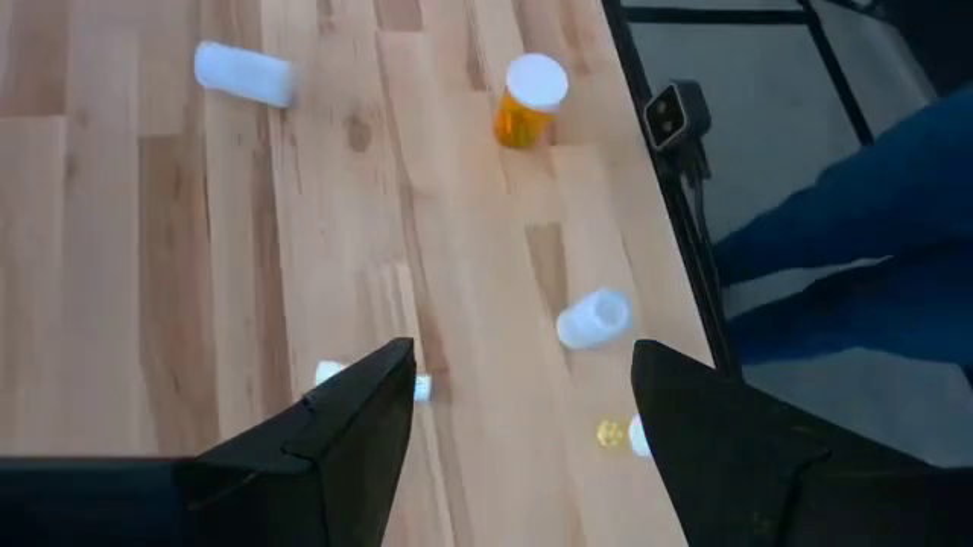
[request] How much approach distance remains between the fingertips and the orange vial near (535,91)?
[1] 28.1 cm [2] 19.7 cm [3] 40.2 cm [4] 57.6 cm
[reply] 1
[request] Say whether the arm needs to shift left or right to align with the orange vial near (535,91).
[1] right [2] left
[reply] 1
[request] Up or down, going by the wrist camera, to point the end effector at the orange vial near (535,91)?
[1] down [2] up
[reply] 2
